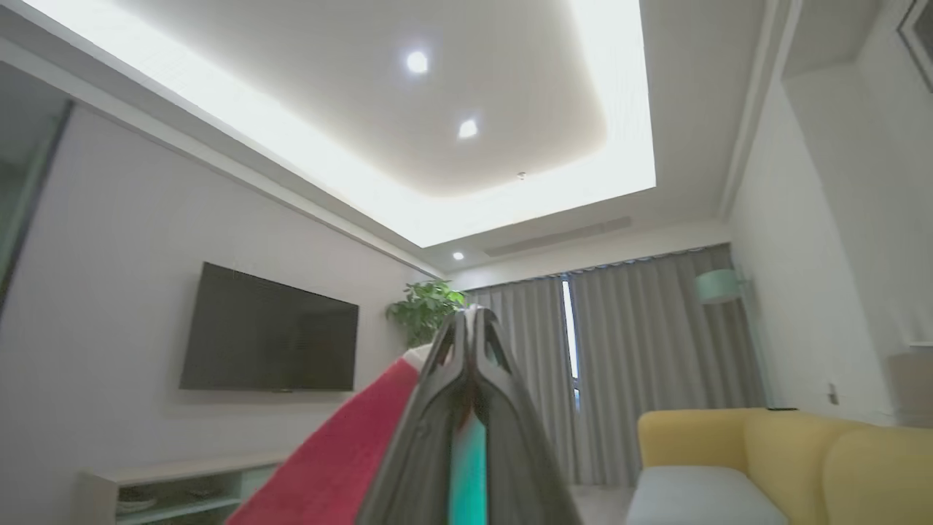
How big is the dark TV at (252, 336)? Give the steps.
True size ≈ 112.7 cm
Edge pixels: (192, 325), (354, 356)
Size in the image = √((354 − 192)² + (356 − 325)²) = 165 px
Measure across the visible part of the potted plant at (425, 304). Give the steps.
True size ≈ 64.1 cm
Edge pixels: (404, 328), (448, 280)
Size in the image = √((448 − 404)² + (328 − 280)²) = 65 px
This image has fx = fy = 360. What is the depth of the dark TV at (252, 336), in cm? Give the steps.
Depth = focal length × true size ÷ size in the image = 360 × 112.7 ÷ 165 = 245.9 cm
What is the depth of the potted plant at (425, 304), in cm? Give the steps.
Depth = focal length × true size ÷ size in the image = 360 × 64.1 ÷ 65 = 355.0 cm
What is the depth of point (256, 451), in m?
2.191
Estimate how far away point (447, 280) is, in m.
4.417
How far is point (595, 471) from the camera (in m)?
3.180
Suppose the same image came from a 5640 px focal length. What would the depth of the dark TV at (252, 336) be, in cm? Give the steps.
Depth = focal length × true size ÷ size in the image = 5640 × 112.7 ÷ 165 = 3852.3 cm
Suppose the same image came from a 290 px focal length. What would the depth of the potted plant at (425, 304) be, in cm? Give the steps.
Depth = focal length × true size ÷ size in the image = 290 × 64.1 ÷ 65 = 286.0 cm
